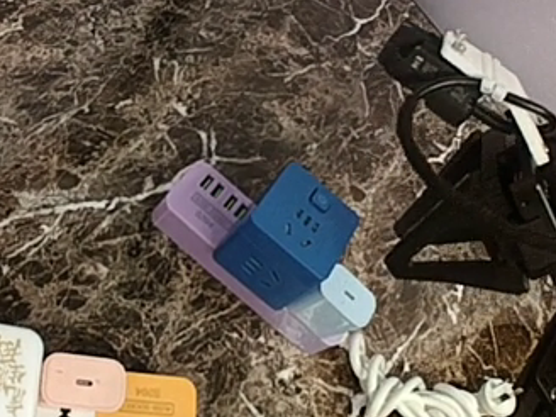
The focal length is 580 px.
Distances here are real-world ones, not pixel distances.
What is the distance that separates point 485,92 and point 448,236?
3.09 inches

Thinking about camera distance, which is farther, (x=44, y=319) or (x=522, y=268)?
(x=44, y=319)

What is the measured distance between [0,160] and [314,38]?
0.333 metres

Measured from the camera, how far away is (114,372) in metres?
0.277

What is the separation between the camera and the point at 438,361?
1.575 feet

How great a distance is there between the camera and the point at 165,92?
1.475ft

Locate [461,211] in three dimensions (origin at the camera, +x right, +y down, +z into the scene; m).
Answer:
(0.091, 0.002, 0.280)

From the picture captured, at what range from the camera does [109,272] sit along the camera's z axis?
371mm

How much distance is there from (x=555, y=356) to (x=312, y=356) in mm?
296

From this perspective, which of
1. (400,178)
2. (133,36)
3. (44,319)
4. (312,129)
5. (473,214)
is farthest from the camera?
(400,178)

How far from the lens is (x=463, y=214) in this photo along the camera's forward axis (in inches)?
11.06

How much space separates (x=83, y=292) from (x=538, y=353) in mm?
449

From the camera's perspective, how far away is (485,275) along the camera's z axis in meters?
0.290

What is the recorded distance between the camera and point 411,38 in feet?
0.869

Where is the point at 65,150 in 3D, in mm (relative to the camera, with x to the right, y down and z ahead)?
(-149, -40, 387)

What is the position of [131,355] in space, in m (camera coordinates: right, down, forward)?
(-0.092, 0.095, 0.357)

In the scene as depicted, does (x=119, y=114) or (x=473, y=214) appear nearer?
(x=473, y=214)

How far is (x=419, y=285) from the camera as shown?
0.503 m

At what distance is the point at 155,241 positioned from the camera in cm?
39.6

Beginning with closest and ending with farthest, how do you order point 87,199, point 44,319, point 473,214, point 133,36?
1. point 473,214
2. point 44,319
3. point 87,199
4. point 133,36

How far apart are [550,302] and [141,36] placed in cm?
49.9

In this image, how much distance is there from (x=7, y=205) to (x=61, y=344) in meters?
0.098

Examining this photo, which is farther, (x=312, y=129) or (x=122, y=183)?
(x=312, y=129)
